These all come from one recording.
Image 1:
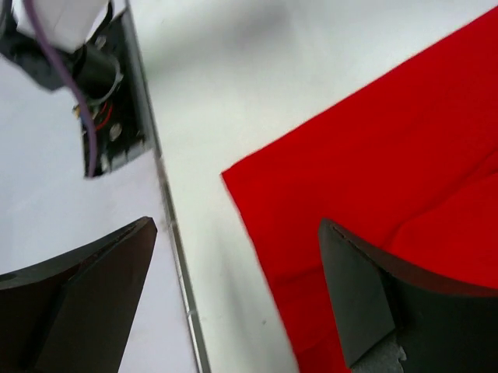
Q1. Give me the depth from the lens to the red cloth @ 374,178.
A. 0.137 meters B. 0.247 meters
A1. B.

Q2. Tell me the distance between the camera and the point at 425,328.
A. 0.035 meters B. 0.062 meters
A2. B.

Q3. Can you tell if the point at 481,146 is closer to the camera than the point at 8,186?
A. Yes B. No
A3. A.

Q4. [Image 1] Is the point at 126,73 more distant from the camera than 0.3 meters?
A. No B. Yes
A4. B.

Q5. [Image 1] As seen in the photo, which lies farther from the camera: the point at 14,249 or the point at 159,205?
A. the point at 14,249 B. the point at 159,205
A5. A.

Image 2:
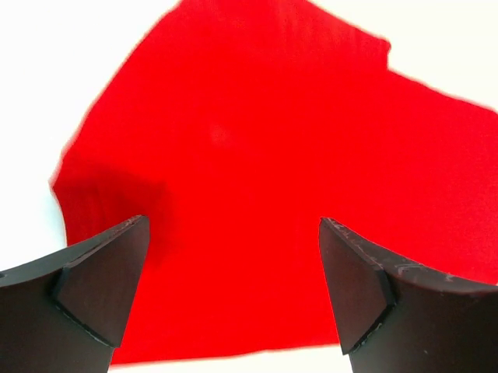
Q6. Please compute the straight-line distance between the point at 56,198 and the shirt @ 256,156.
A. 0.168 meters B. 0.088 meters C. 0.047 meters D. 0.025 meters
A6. A.

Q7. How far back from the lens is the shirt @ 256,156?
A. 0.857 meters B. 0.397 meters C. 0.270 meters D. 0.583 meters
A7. C.

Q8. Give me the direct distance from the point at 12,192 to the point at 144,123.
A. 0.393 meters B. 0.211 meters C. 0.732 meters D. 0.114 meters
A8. D.

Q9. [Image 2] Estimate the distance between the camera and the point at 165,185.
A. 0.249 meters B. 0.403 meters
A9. A.

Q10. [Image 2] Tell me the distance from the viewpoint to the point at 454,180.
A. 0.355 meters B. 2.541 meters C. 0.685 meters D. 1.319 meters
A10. A.

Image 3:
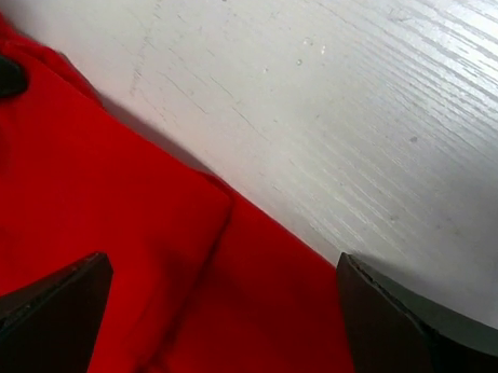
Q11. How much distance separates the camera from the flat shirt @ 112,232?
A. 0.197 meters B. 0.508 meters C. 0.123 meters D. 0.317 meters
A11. A.

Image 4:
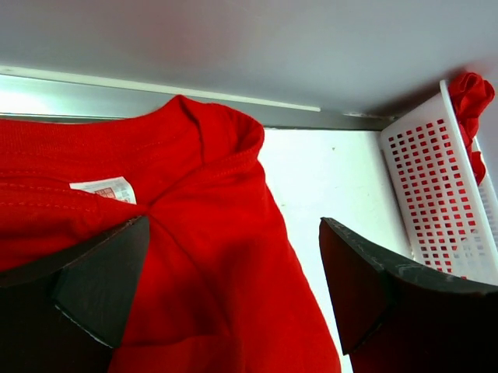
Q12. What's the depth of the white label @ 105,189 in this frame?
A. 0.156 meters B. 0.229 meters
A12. A.

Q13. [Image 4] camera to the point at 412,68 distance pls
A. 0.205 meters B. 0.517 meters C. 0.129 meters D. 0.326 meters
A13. D.

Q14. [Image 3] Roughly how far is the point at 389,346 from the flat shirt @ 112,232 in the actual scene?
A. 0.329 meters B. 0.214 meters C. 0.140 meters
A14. C.

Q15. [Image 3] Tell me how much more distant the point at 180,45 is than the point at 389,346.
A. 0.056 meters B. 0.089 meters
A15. B.

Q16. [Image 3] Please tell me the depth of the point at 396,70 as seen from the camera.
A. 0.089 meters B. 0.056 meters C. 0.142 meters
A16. C.

